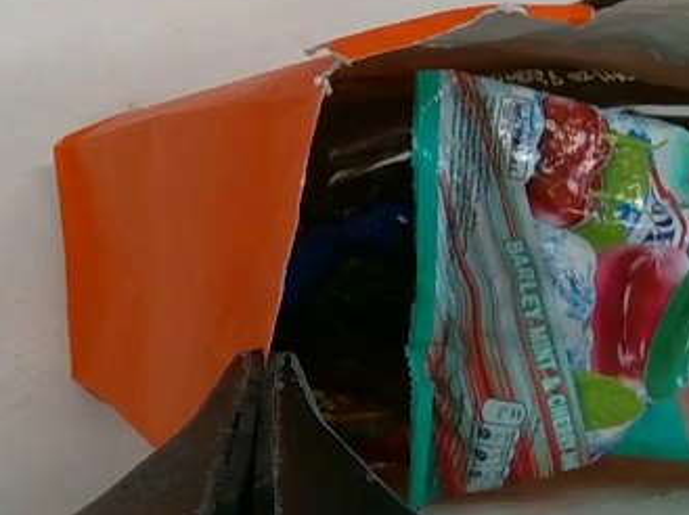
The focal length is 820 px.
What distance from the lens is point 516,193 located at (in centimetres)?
20.9

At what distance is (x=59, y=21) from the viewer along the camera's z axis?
0.407 m

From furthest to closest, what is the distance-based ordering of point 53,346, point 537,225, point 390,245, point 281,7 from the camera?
point 281,7 > point 53,346 > point 390,245 > point 537,225

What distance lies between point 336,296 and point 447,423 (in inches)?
1.96

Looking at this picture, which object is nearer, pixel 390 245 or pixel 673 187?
pixel 673 187

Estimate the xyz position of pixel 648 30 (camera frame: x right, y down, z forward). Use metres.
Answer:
(0.076, -0.057, 0.205)

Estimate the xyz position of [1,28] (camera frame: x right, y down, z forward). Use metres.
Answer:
(-0.171, -0.114, 0.394)

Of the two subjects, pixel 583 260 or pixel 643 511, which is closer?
pixel 583 260

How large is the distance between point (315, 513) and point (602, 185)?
153mm

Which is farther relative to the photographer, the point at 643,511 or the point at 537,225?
the point at 643,511

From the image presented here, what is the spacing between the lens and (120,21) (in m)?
0.420

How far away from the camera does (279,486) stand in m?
0.087

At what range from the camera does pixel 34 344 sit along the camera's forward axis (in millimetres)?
372

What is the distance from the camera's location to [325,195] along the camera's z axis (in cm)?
23.6

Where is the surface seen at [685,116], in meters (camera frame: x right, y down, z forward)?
(0.095, -0.039, 0.228)

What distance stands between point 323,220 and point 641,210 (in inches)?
3.41

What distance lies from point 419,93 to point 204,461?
0.439ft

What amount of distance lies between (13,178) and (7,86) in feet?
0.154

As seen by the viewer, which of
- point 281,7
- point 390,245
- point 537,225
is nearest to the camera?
point 537,225

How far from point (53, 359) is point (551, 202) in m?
0.257

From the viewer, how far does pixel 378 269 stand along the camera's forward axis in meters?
0.242

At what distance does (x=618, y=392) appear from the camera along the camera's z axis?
23.3 cm

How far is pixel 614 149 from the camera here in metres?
0.211
